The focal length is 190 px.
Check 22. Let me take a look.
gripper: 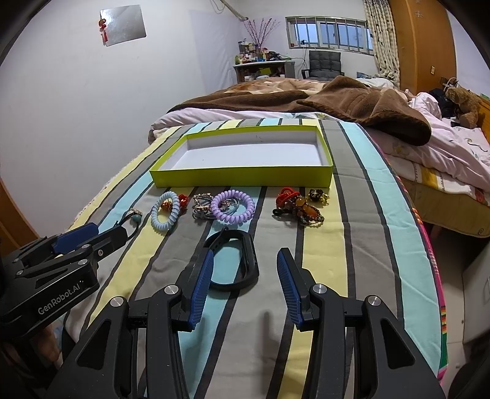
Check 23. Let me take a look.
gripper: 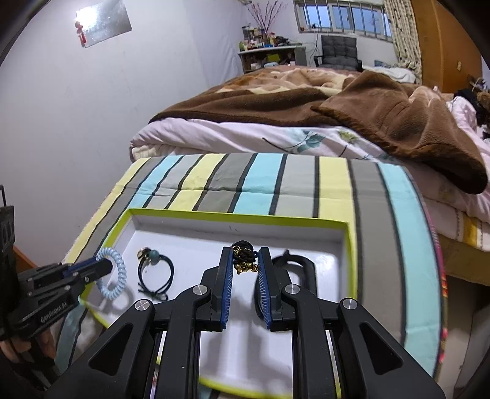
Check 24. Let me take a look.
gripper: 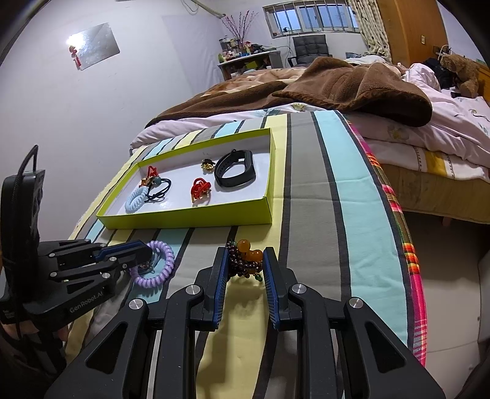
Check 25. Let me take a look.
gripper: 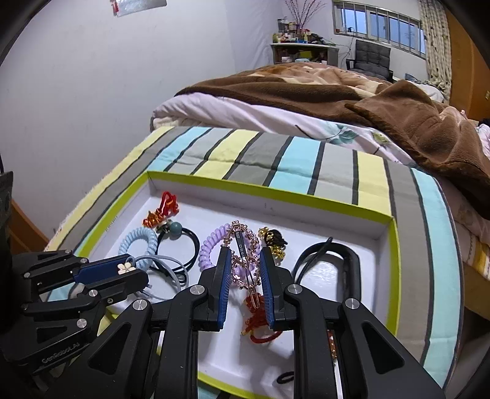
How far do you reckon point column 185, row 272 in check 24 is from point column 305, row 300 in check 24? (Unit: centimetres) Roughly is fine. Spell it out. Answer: thirteen centimetres
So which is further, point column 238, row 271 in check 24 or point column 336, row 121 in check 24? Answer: point column 336, row 121 in check 24
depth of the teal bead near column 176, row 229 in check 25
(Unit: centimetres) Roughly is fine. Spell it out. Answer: eighteen centimetres
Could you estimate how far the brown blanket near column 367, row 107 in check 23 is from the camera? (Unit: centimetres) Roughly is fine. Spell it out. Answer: thirty-nine centimetres
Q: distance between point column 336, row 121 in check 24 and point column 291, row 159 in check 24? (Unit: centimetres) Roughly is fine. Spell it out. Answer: fourteen centimetres
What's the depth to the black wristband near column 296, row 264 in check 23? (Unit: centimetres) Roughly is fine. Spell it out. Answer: seventeen centimetres
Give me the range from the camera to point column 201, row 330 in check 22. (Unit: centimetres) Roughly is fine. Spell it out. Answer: thirteen centimetres
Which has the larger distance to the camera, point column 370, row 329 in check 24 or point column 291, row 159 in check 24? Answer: point column 291, row 159 in check 24
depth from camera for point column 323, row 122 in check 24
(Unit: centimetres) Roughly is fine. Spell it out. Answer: thirty centimetres
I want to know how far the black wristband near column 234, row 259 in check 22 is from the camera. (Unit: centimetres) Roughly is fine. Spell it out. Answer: eighteen centimetres
